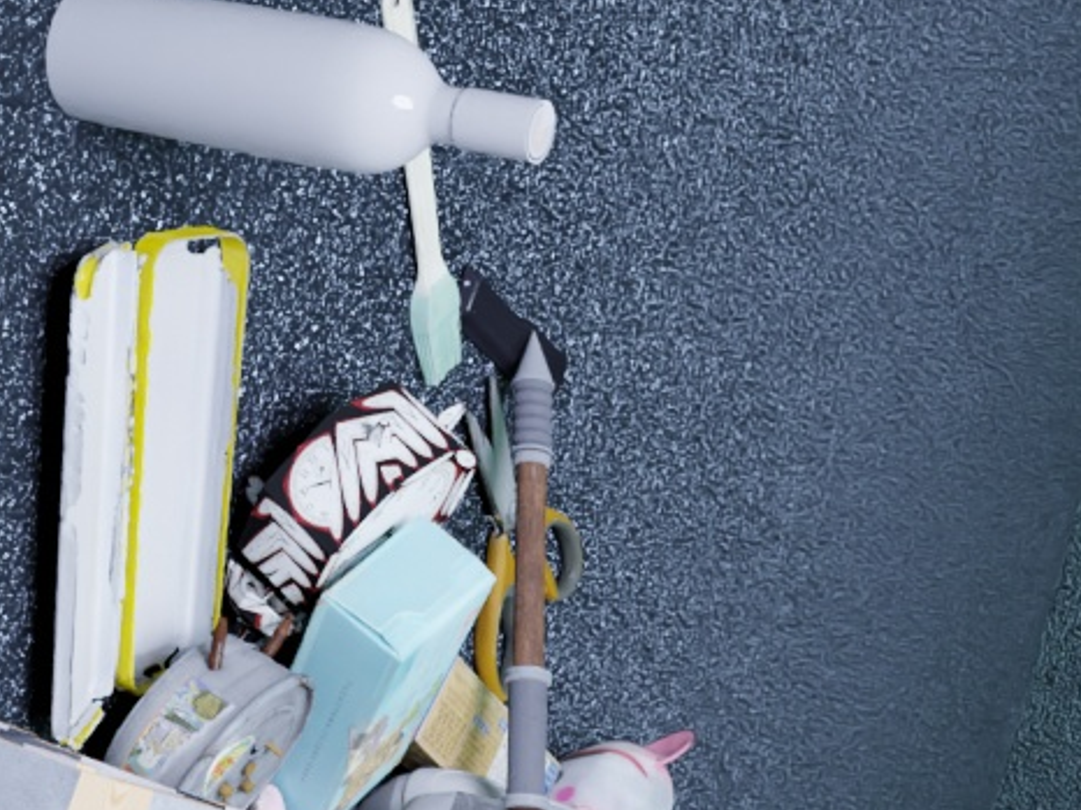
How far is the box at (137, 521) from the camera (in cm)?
89.8
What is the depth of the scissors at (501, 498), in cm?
125.4
